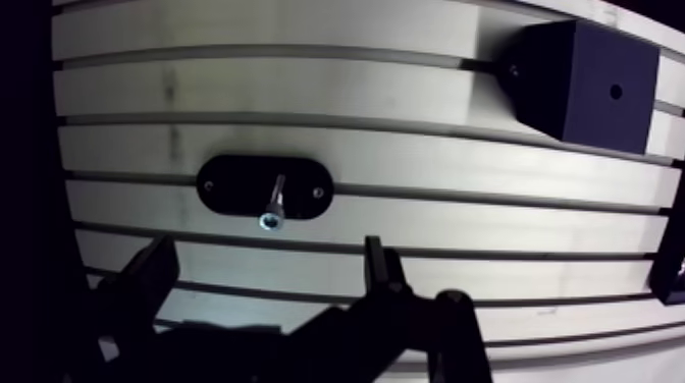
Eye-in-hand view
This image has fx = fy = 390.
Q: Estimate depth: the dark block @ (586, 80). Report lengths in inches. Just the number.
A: 7.4
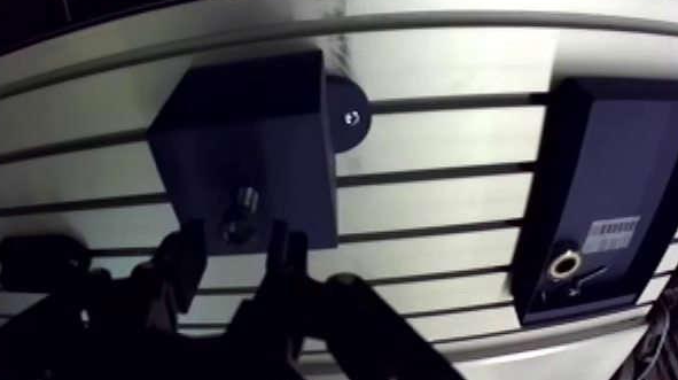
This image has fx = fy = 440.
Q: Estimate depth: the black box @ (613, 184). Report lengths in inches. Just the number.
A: 10.8
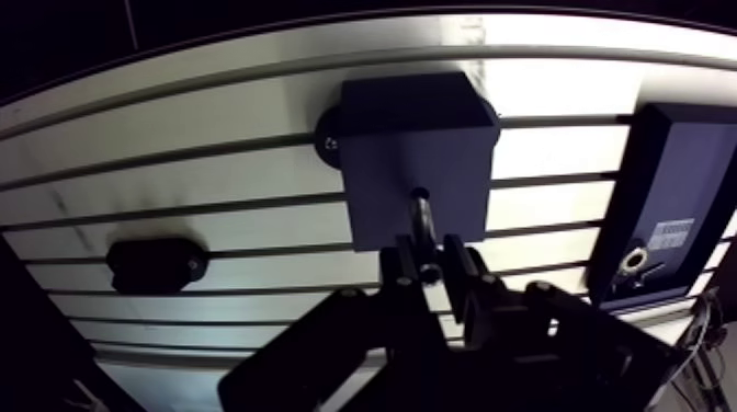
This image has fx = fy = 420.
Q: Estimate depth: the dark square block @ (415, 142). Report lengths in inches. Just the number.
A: 7.5
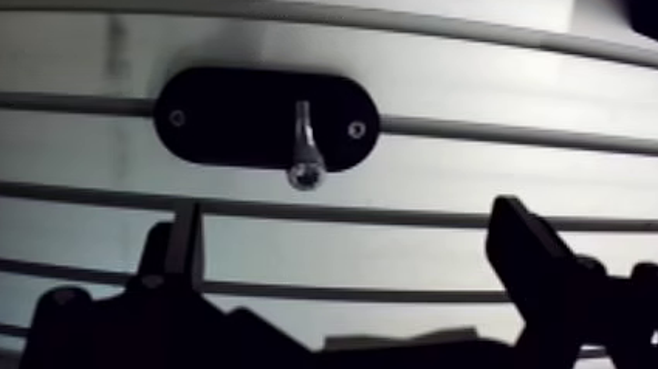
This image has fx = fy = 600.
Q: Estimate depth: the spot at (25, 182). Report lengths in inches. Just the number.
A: 11.0
